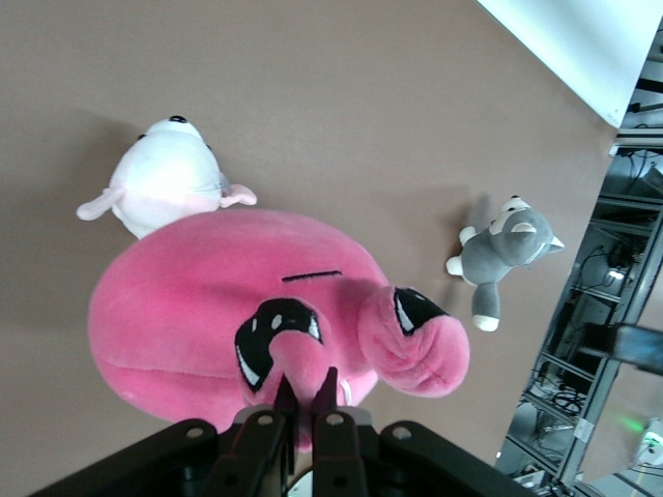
Prompt: Give me the depth of pixel [20, 143]. (in m) Return JSON.
Response: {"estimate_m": 0.427}

Prompt: Find the distance between pixel [285, 216] and the camera. (in m) Return JSON.
Response: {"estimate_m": 0.243}

Prompt: Does the toy near [207, 300] fall at a range of less than 0.5 m from the camera? Return JSON.
Response: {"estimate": true}

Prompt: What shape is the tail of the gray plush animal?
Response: Short, with a rounded tip

Prompt: Given pixel [584, 115] and pixel [167, 457], return the one closer to the camera. Return JSON.
Response: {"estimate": "pixel [167, 457]"}

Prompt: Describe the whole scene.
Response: A large pink plush toy, a white plush with pinkish limbs and a gray and white plush animal lie on a plain beige surface. A black gripper reaches in from the bottom edge, with its fingertips at the pink toy. Along the right side there is a metal frame with cables, some equipment and a spot of green light.

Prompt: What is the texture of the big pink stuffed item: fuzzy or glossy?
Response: Fuzzy

